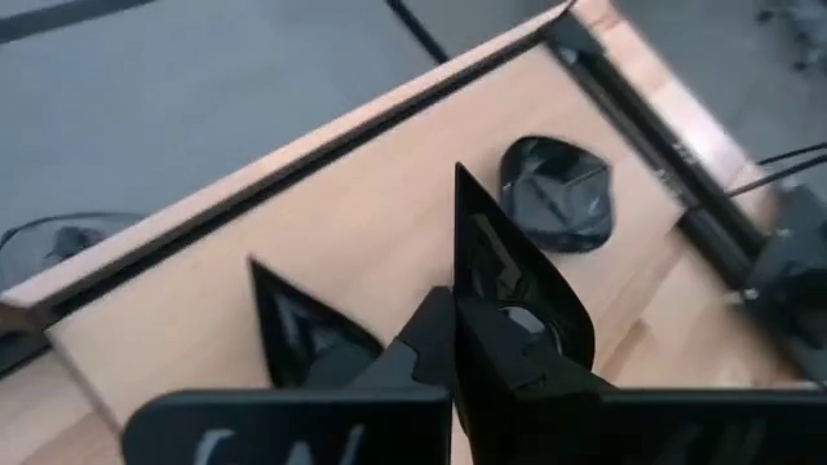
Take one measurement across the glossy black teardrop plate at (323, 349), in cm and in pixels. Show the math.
Real span: about 4.1 cm
Opposite edges: (271, 376), (319, 301)
Span in pixels = sqrt((319 - 271)^2 + (376 - 301)^2) = 89 px
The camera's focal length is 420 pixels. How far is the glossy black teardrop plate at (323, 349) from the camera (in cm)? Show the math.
Depth = focal length * real span / span in pixels = 420 * 4.1 / 89 = 19.3 cm
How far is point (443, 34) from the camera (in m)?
1.590
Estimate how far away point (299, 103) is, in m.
1.273
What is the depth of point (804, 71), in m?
2.622
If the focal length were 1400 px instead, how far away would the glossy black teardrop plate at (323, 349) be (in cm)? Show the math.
Depth = focal length * real span / span in pixels = 1400 * 4.1 / 89 = 64.5 cm
